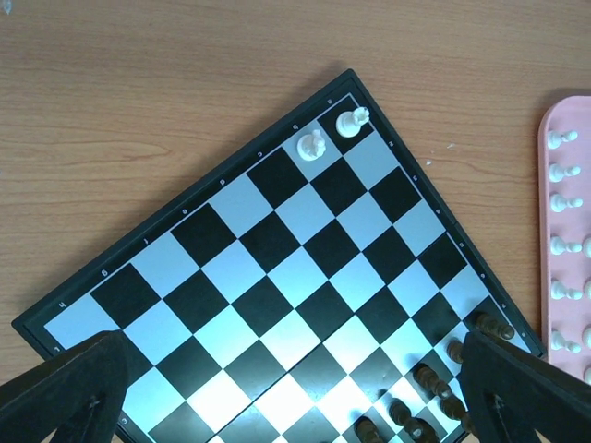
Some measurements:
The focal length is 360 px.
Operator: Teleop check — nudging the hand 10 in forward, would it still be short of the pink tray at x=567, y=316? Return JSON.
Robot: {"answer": false}
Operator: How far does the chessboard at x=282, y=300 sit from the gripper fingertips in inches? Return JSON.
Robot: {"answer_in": 6.2}
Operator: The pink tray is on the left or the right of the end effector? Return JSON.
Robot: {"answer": "right"}
